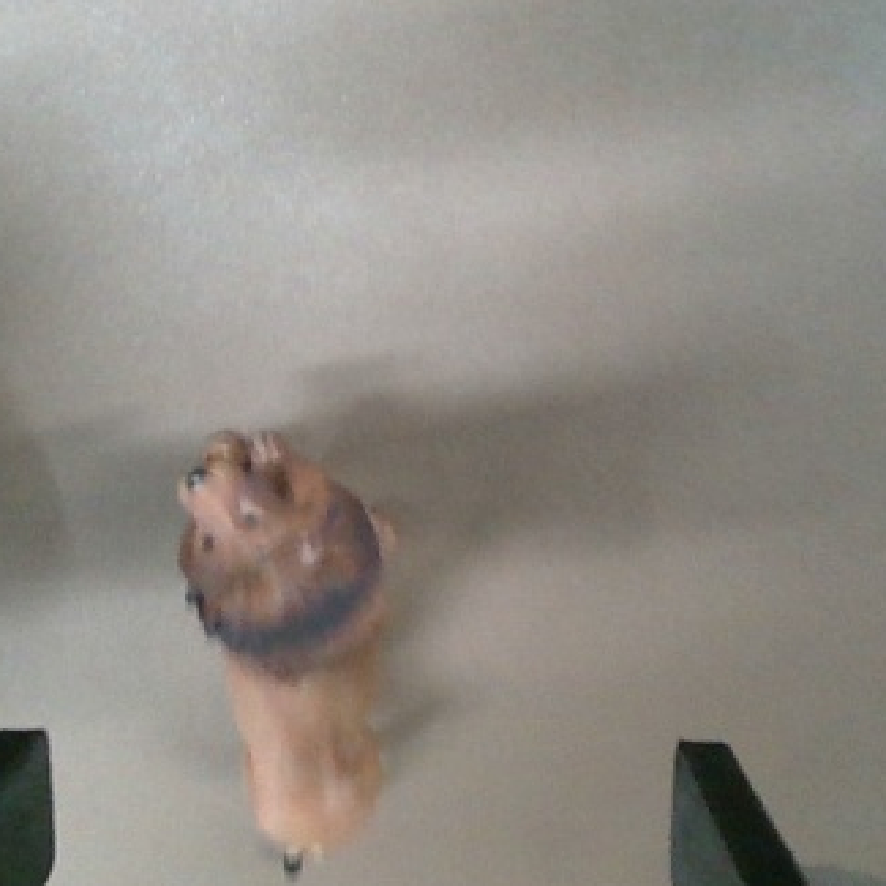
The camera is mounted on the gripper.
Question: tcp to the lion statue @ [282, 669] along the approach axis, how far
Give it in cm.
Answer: 2.0 cm.

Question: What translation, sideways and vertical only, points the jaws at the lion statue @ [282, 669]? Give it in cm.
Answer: About 1.5 cm to the left and 1.5 cm up.

